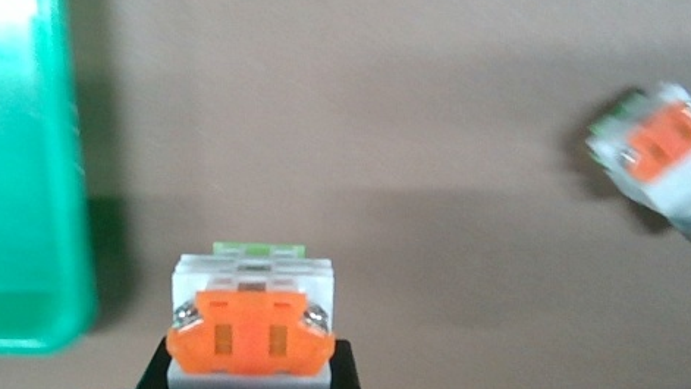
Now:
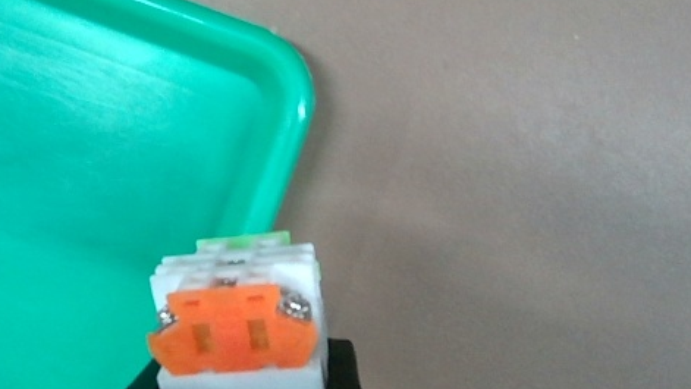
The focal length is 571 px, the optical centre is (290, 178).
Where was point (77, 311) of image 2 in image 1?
out of view
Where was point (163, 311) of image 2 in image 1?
moved
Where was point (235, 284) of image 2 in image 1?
moved
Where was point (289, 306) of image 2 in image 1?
moved
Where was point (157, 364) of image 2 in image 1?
on the gripper
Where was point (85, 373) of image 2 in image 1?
out of view
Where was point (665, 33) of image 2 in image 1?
out of view
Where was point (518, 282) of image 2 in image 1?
out of view
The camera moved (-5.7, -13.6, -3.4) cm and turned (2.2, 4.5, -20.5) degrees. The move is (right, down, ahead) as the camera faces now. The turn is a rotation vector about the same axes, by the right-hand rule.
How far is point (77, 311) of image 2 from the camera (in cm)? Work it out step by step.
Same point in image 1: out of view, so can't triangulate
Estimated depth ≈ 27.2 cm
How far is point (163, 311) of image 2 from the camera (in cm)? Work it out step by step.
Same point in image 1: it moved, so can't triangulate
Estimated depth ≈ 12.1 cm
